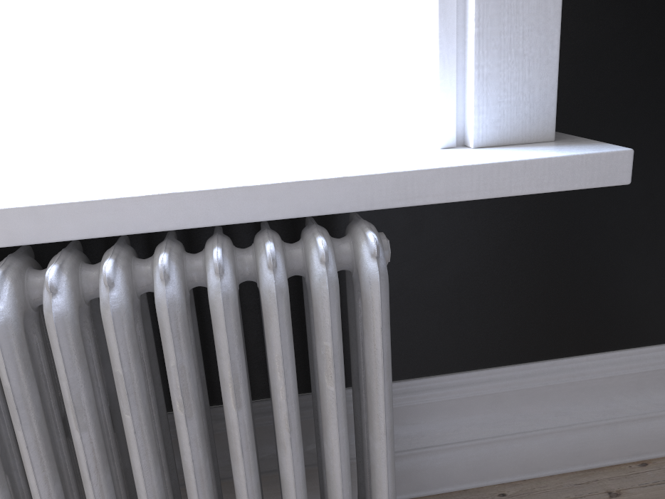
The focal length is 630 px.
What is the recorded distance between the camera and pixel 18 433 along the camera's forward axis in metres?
1.04

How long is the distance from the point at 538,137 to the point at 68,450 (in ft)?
3.65

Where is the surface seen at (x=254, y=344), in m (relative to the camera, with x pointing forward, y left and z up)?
(1.48, 0.18, -0.22)

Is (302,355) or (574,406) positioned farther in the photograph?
(574,406)

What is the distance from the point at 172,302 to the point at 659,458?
144 cm

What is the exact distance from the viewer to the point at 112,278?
1.01 m

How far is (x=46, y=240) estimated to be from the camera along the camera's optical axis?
1.04m

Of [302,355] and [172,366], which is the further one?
[302,355]

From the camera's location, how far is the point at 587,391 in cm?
164

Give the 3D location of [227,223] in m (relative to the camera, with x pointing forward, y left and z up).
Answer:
(1.09, 0.18, 0.05)

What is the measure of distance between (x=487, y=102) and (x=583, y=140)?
0.22m

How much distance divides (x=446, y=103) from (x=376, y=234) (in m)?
0.35

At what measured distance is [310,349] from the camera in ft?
4.24

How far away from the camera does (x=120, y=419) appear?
127cm

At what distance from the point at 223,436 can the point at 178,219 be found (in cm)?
67

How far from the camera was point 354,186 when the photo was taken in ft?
3.61

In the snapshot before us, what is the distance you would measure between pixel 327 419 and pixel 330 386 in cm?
7

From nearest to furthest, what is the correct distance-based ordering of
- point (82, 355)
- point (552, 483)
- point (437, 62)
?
1. point (82, 355)
2. point (437, 62)
3. point (552, 483)

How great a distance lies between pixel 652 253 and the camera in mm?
1581

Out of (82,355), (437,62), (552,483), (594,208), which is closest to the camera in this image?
(82,355)

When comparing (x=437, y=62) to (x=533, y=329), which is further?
(x=533, y=329)

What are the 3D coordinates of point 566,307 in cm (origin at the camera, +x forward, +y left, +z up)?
(159, -59, -15)

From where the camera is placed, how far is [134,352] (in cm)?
105
